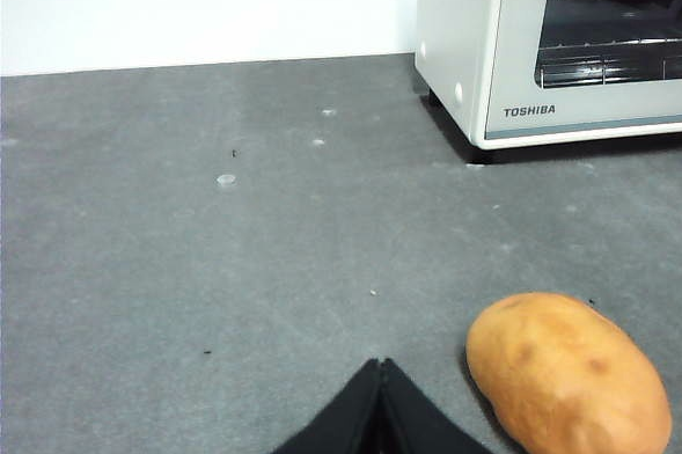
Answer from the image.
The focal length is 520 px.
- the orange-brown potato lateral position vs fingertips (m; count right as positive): 0.07
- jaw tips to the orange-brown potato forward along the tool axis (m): 0.06
